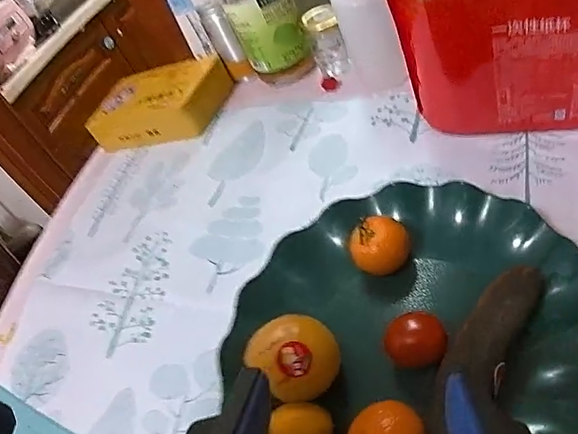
Before I do anything, I need to know how wide the red tomato at (416, 340) is.
[A] 17 mm [B] 8 mm [C] 78 mm [D] 37 mm
Answer: D
What distance is the dark green scalloped plate from the camera at?
[A] 666 mm [B] 452 mm [C] 307 mm [D] 208 mm
Answer: C
How far into the scene is the red tomato at (416, 340), counting from the camera?
[A] 62 mm [B] 126 mm [C] 30 mm [D] 256 mm
Answer: D
